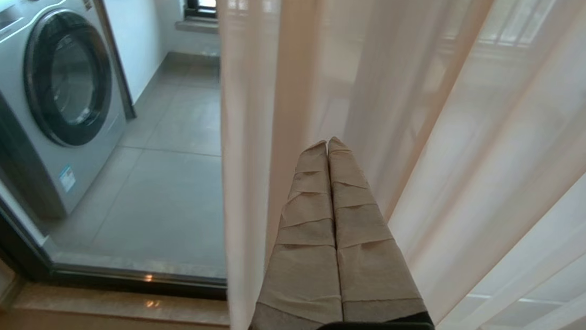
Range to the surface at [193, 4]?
approx. 162.2 cm

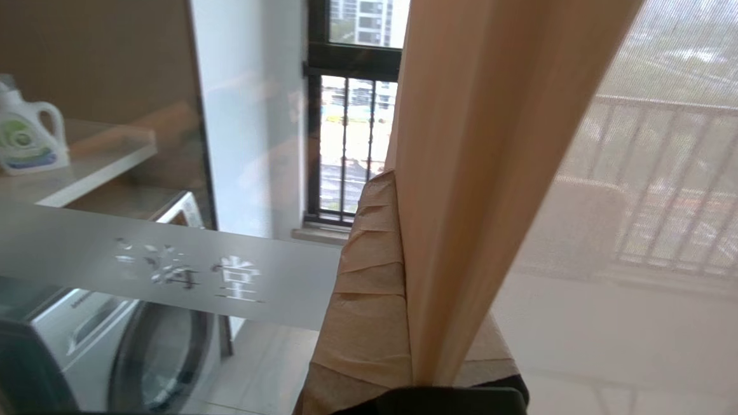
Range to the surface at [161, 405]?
approx. 99.7 cm

